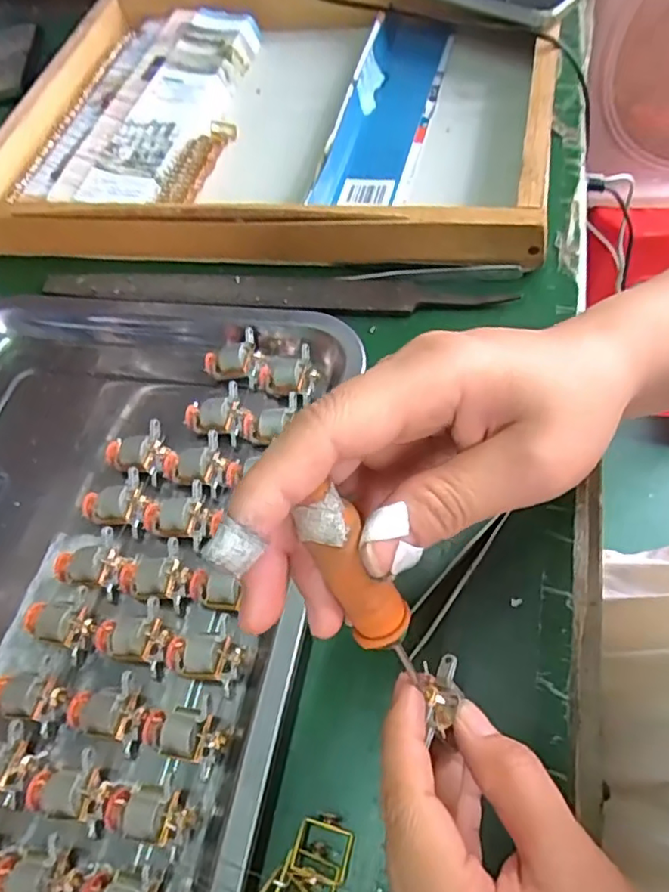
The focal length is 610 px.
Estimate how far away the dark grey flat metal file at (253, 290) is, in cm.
37.9
